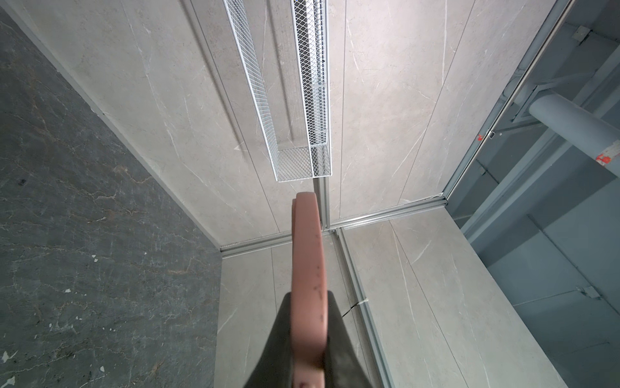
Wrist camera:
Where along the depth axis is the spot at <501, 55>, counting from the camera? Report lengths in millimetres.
Around 512 mm.
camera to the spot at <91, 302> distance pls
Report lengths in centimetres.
About 31.8 cm from the camera.
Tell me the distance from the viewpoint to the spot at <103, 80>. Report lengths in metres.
About 0.386 m.
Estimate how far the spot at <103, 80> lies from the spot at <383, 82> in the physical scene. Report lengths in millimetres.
Looks like 553 mm.
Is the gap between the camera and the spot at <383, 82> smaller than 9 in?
nope
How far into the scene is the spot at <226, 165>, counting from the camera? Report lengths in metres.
Roughly 0.581 m from the viewpoint.
